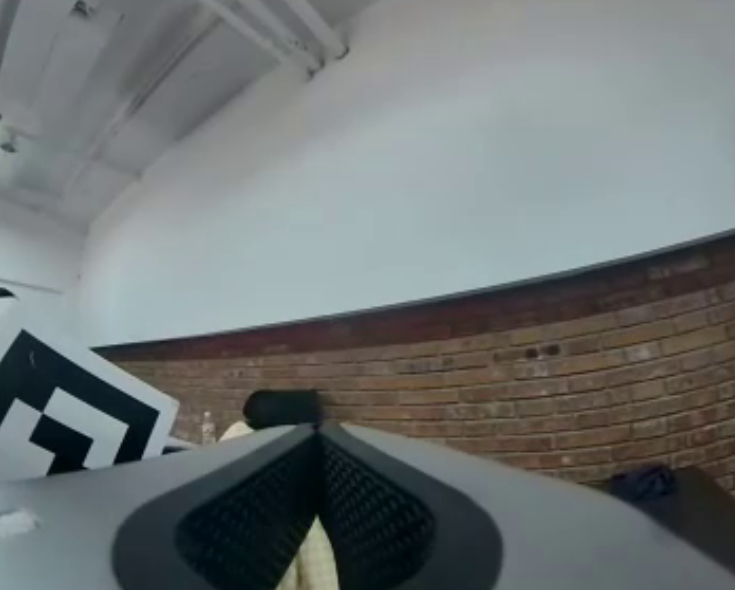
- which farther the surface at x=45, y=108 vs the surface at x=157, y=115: The surface at x=157, y=115
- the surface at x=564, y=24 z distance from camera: 0.92 m
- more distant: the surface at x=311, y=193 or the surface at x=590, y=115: The surface at x=311, y=193
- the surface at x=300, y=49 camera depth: 1.37 m
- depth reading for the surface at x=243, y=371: 1.64 m
